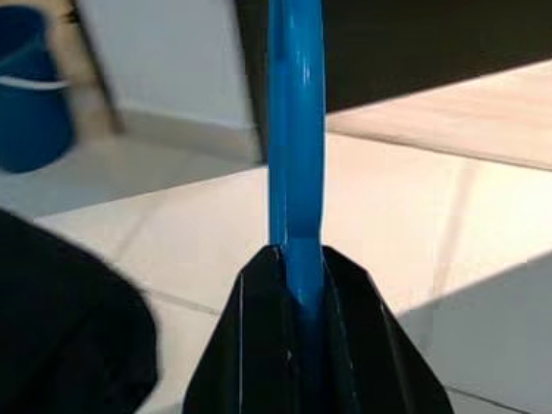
Query: Between the spot at pixel (300, 294) and the spot at pixel (356, 370), what's the distance in centimeters? Return JSON.
Result: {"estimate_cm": 1.6}
Query: Between the spot at pixel (432, 383) and the spot at pixel (527, 181), what's the distance in centimeters? Return JSON.
Result: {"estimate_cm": 111.8}
Query: Between the spot at pixel (486, 149) and the spot at pixel (251, 109), what's the distance in centimeters? Return JSON.
Result: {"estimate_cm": 46.2}
Query: Say whether the spot at pixel (356, 370) sits closer to the lens than the spot at pixel (486, 149) does. Return JSON.
Result: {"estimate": true}
